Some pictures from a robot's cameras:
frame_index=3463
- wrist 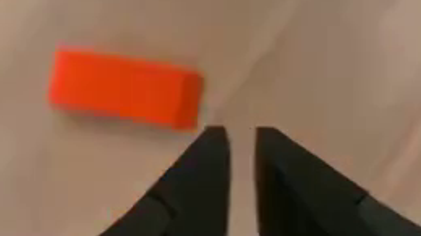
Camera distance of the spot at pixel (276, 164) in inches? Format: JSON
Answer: {"estimate_in": 3}
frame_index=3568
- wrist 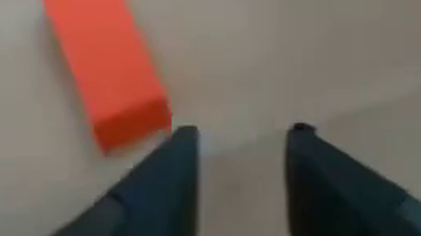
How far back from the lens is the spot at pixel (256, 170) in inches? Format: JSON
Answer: {"estimate_in": 5}
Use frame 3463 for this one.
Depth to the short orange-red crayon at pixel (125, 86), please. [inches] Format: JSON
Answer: {"estimate_in": 7}
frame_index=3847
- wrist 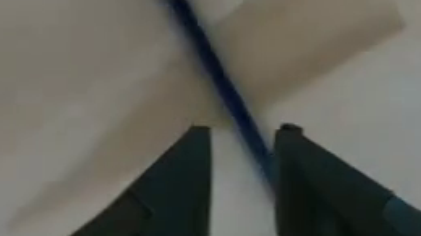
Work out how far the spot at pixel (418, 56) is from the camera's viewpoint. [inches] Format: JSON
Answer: {"estimate_in": 6}
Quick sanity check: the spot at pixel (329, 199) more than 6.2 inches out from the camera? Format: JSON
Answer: {"estimate": false}
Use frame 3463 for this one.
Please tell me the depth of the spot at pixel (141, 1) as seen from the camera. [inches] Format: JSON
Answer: {"estimate_in": 7}
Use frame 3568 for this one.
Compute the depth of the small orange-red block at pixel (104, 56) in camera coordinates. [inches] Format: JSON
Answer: {"estimate_in": 5}
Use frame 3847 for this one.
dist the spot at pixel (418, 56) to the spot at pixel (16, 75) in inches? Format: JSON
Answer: {"estimate_in": 4}
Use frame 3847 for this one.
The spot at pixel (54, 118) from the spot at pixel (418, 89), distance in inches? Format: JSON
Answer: {"estimate_in": 4}
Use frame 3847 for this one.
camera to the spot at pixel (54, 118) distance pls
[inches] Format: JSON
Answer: {"estimate_in": 5}
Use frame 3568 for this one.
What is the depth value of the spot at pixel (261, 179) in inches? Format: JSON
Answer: {"estimate_in": 5}
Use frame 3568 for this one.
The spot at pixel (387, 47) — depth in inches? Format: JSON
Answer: {"estimate_in": 6}
